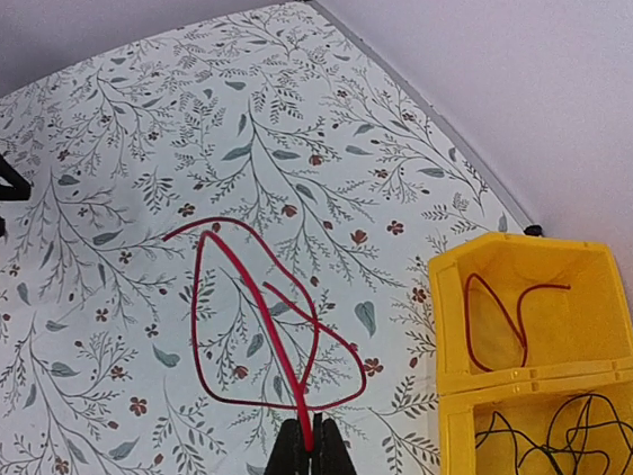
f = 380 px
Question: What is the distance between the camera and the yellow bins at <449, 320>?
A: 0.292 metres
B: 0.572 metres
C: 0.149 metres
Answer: A

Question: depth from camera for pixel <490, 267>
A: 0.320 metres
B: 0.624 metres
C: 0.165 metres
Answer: A

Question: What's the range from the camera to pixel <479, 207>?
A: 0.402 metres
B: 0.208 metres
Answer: A

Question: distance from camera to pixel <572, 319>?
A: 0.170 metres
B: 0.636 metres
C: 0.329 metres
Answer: C

